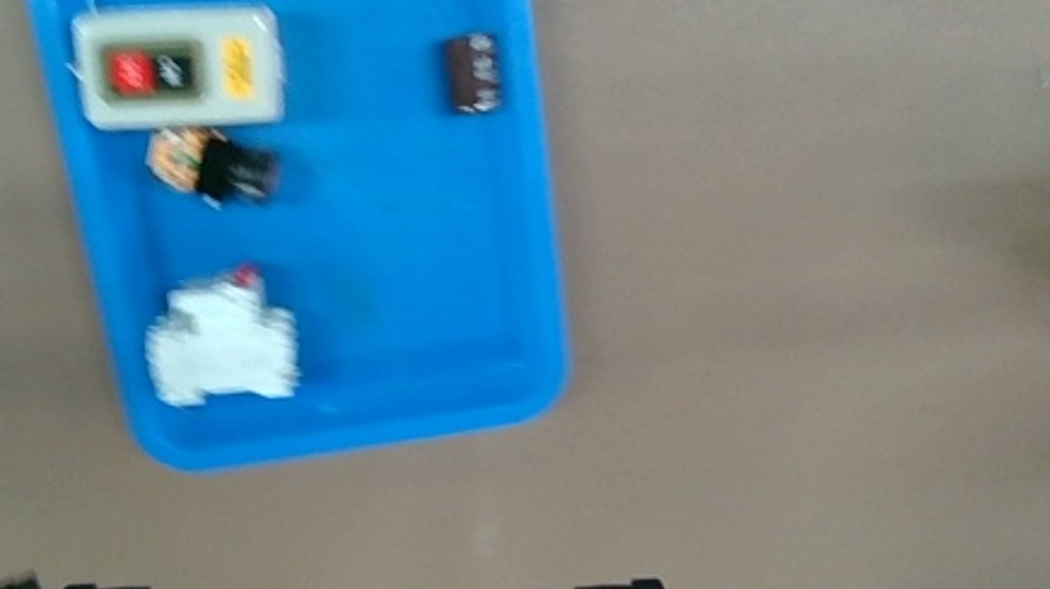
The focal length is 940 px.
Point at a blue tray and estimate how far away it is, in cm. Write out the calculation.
Location: (401, 240)
Endpoints: (73, 189), (542, 125)
Size in pixels = √((542 - 73)² + (189 - 125)²) = 473 px
Real size ≈ 26.3 cm
Depth = focal length × real size / size in pixels = 940 × 26.3 / 473 = 52.3 cm
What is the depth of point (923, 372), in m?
0.61
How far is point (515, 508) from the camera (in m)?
0.62
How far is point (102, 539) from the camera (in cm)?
61.1
